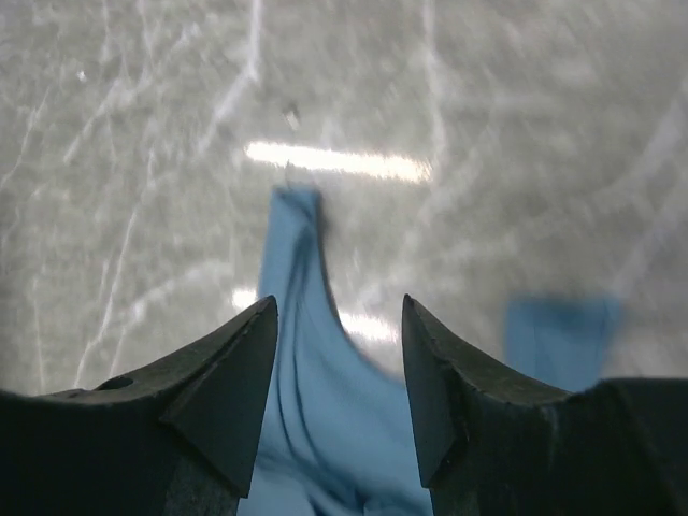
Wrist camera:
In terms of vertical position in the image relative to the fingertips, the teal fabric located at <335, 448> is further down.
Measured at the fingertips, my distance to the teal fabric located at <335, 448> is 0.17 m.
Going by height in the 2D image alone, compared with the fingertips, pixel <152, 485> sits lower.
